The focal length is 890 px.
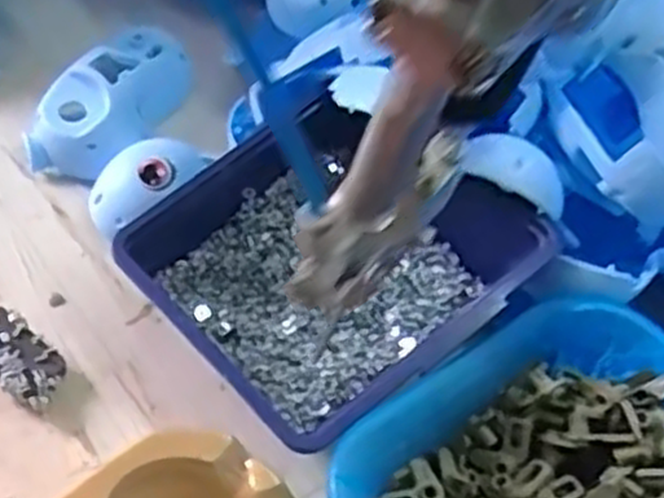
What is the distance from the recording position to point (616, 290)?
1.473ft

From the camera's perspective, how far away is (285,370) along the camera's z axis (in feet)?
1.427

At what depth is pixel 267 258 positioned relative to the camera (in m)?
0.467

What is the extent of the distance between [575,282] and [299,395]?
0.136 meters

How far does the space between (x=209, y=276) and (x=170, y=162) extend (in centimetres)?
6.8

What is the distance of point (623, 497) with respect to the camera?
0.413m

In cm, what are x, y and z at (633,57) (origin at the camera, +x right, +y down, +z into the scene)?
(13.4, -8.6, 47.0)

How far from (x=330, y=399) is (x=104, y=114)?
0.207 meters

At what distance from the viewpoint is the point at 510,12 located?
18.2cm

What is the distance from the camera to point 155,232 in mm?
432

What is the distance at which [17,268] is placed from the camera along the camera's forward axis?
459 millimetres

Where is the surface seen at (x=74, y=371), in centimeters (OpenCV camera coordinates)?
(-13.0, 6.1, 42.9)

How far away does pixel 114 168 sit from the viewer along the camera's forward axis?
48.6cm

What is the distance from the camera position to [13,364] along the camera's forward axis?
411 mm

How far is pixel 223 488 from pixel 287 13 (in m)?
0.286

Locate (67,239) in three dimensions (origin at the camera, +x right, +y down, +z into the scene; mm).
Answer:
(-147, -5, 480)
